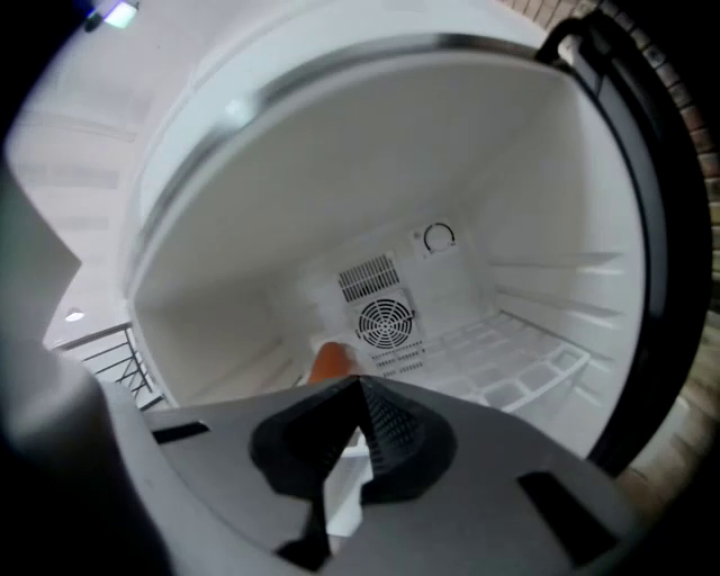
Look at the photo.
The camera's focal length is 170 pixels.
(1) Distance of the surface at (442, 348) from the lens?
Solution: ~20.7 centimetres
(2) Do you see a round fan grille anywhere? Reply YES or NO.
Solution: YES
